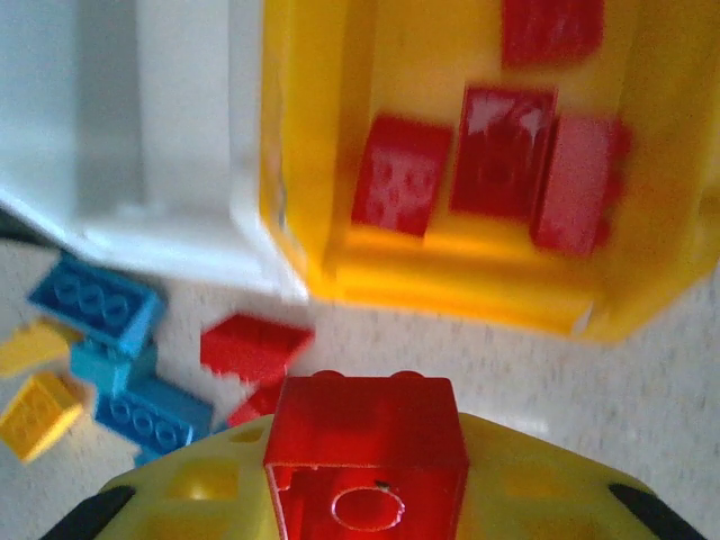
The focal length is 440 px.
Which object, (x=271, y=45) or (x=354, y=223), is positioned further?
(x=354, y=223)

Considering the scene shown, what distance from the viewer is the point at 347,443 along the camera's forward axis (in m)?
0.069

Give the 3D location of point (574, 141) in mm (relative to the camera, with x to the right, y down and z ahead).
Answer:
(71, -44, 146)

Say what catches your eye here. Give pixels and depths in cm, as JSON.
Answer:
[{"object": "red lego", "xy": [366, 444], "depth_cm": 6.9}]

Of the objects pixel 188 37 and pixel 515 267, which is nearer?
pixel 515 267

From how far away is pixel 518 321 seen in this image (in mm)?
164

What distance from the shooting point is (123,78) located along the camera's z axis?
0.214 m

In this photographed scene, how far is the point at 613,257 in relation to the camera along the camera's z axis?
14.9cm

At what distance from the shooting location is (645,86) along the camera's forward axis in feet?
0.467

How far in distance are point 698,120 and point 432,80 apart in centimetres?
10.2

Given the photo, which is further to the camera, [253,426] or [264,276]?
[264,276]

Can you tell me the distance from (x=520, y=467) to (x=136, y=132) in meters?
0.233

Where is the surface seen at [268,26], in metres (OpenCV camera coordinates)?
(-0.025, -0.067, 0.118)

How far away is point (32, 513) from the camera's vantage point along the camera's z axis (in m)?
0.333

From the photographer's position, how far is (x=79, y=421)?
11.60 inches

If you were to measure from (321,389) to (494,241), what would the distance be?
0.407 ft

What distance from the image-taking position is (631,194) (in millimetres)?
142

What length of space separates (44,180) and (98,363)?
0.346 feet
